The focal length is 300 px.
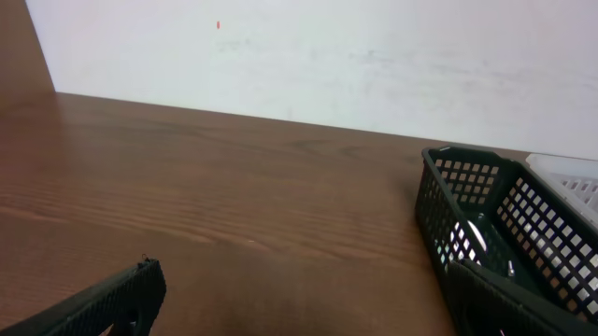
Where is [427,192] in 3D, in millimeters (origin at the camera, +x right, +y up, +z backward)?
(148, -28, -357)

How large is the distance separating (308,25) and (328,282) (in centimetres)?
42.6

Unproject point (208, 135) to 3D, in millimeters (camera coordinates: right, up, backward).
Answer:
(-162, 57, -527)

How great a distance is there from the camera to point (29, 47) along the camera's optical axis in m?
0.553

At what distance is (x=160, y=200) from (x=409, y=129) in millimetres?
478

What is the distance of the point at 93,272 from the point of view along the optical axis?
0.275m

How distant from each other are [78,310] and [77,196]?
0.369 metres

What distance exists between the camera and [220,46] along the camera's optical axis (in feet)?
1.814

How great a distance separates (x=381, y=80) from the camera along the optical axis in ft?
1.859

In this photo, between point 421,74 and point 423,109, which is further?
point 423,109

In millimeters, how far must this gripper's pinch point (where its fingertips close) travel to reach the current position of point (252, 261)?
224

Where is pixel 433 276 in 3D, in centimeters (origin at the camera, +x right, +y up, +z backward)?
(13.7, -11.3, -31.6)

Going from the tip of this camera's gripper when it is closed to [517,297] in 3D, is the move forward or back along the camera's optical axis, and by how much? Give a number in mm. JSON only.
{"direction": "back", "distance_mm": 29}

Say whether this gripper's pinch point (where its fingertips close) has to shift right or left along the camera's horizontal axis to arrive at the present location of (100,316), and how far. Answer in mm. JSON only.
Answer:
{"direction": "left", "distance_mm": 45}

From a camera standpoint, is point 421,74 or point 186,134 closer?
point 186,134

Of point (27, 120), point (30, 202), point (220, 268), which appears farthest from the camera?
point (27, 120)

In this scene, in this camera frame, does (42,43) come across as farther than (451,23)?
Yes

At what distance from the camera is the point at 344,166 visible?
0.487 metres

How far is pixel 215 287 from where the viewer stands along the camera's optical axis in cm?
27.6

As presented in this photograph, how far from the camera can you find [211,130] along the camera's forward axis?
1.791 feet

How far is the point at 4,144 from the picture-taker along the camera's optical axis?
434mm

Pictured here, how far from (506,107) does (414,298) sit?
0.474m

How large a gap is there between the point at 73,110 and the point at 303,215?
488 millimetres

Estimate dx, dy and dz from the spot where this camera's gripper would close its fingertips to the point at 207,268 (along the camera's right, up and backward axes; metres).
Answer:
(-0.090, -0.063, -0.198)

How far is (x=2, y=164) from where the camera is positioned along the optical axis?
15.48 inches

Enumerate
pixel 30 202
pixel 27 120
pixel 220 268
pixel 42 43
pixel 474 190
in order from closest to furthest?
pixel 220 268 → pixel 30 202 → pixel 474 190 → pixel 27 120 → pixel 42 43

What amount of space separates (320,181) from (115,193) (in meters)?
0.268
